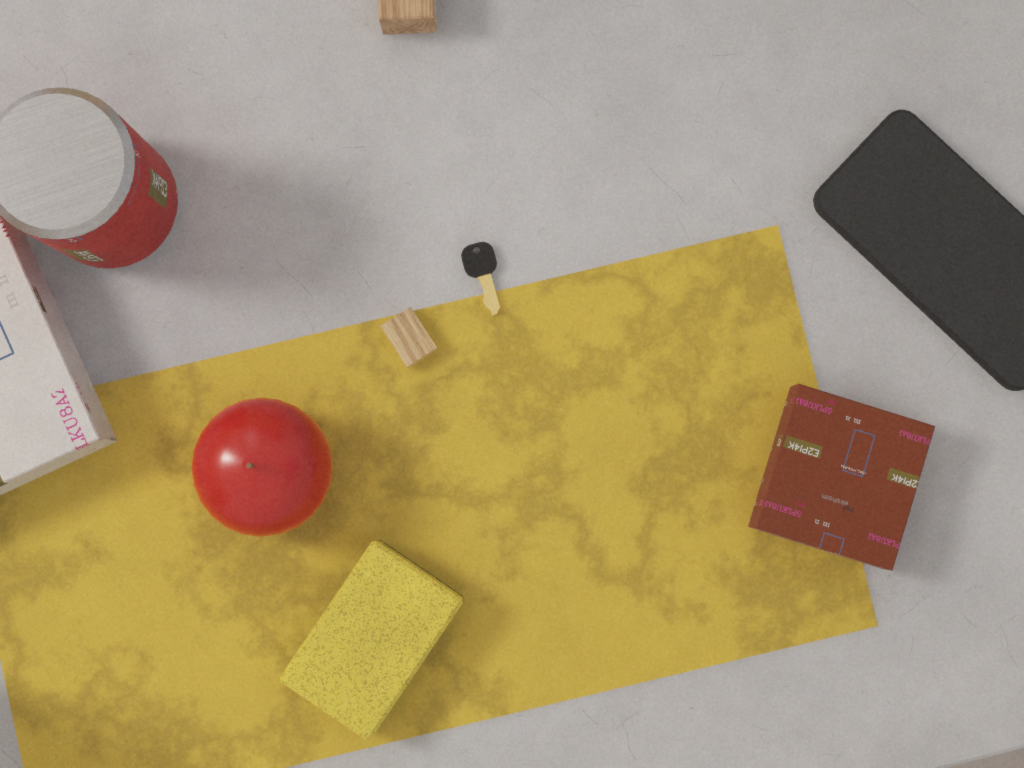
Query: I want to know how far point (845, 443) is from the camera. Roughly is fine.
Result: 852 mm
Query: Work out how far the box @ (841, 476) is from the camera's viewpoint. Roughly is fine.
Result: 851 mm
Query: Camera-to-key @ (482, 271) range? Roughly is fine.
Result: 883 mm
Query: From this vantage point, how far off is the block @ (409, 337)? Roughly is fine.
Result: 874 mm
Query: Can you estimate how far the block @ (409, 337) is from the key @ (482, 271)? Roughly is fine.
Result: 54 mm
